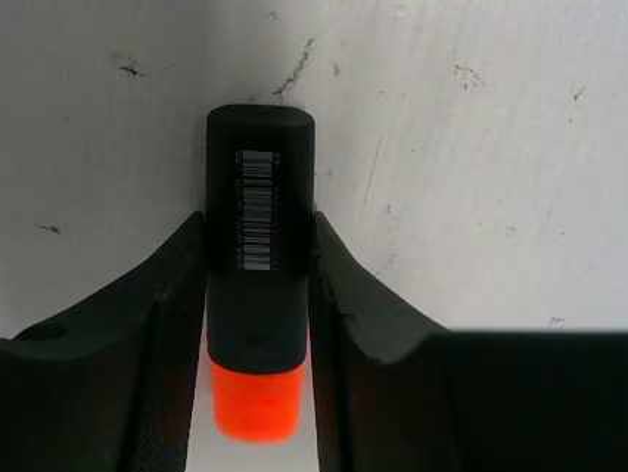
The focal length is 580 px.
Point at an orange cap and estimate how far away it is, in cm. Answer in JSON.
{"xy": [254, 406], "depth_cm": 15.0}
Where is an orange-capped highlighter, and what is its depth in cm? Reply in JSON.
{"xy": [260, 145], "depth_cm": 12.5}
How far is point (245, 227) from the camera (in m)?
0.132
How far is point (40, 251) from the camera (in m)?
0.152
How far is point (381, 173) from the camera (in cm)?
14.1
